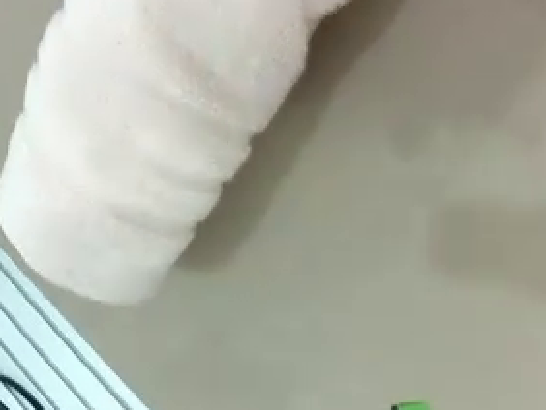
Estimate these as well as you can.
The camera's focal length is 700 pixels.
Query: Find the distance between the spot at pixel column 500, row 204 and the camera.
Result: approx. 8.6 inches
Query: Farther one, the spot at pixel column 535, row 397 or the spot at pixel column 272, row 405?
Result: the spot at pixel column 272, row 405
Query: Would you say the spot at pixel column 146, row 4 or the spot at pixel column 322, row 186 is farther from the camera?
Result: the spot at pixel column 322, row 186
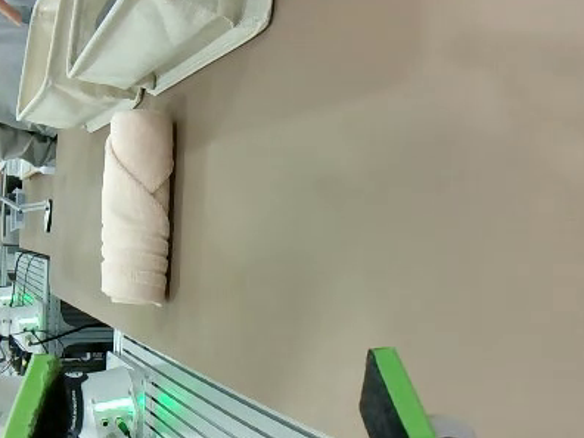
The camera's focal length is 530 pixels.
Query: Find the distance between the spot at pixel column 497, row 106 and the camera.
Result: approx. 10.5 inches
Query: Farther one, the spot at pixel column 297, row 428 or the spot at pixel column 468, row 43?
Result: the spot at pixel column 297, row 428
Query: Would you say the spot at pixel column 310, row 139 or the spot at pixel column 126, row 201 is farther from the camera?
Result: the spot at pixel column 126, row 201
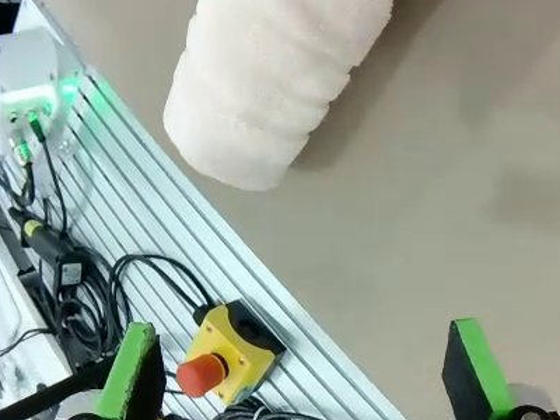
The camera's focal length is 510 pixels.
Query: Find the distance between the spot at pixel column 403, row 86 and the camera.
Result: approx. 9.0 inches
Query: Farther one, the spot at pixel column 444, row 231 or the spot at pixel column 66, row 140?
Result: the spot at pixel column 66, row 140
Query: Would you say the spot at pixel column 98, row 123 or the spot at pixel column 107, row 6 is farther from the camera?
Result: the spot at pixel column 98, row 123
